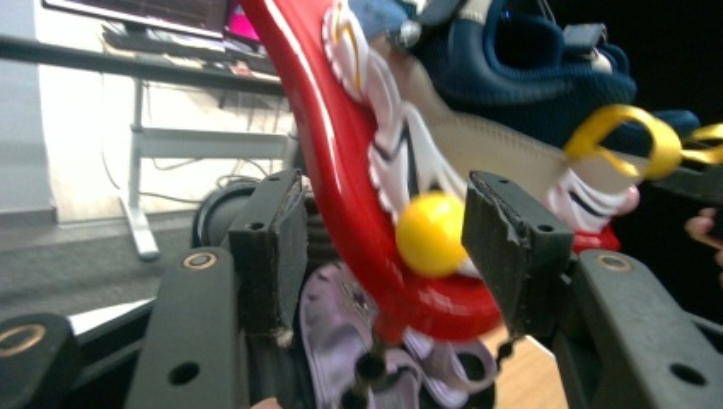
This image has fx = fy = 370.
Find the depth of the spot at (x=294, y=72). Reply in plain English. The depth is 20.1 centimeters.
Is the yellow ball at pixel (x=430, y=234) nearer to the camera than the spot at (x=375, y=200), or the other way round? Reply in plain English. It looks like the yellow ball at pixel (x=430, y=234) is nearer.
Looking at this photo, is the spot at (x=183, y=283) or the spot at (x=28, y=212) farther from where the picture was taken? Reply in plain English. The spot at (x=28, y=212) is more distant.
